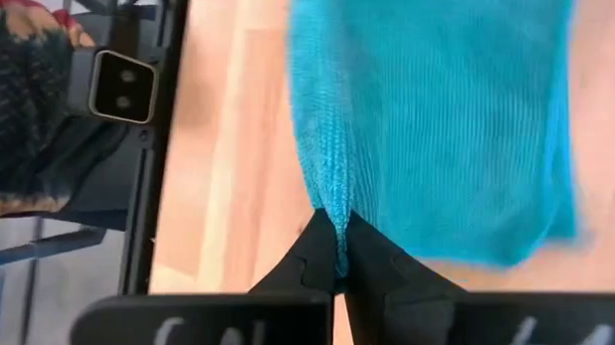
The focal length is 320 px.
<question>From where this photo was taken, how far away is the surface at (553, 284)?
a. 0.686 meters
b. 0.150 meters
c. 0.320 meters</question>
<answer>b.</answer>
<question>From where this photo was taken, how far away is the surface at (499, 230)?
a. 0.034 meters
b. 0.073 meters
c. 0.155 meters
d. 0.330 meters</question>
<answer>c.</answer>
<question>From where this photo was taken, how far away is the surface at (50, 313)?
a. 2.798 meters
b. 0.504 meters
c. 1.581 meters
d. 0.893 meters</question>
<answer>c.</answer>
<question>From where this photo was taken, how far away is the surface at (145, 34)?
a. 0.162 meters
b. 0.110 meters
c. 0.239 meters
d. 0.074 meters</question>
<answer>c.</answer>
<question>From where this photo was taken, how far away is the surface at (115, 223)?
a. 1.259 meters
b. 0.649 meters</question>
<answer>b.</answer>
